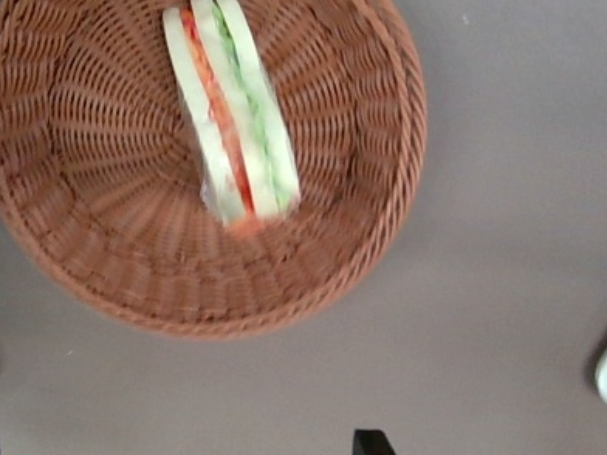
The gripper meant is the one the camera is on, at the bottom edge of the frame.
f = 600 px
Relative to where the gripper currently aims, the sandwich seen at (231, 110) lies 1 inch to the right and 4 inches up.
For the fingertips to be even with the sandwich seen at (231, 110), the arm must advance 8 inches.
